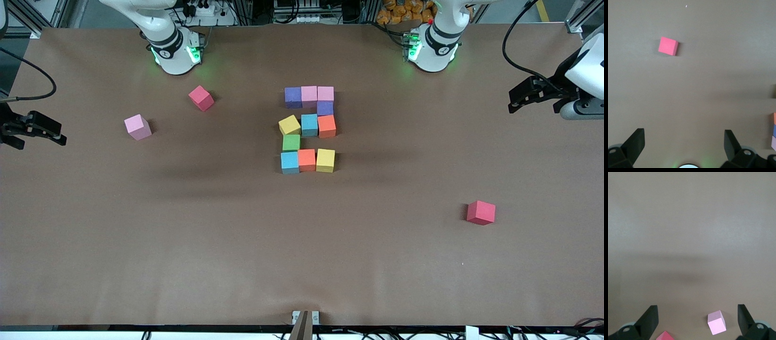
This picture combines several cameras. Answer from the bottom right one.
Prompt: Question for the scene: gripper goes 16 centimeters ahead in its facing direction — is the loose pink block near [716, 323] still beyond it?
[1] No
[2] Yes
Response: [2]

Prompt: The gripper must shift which way to line up with the loose pink block near [716, 323], left or right?
[1] left
[2] right
Response: [2]

Prompt: How much should the hand move up or down, in its own frame, to line up with the loose pink block near [716, 323]?
[1] down by 25.2 centimeters
[2] up by 25.2 centimeters
Response: [1]

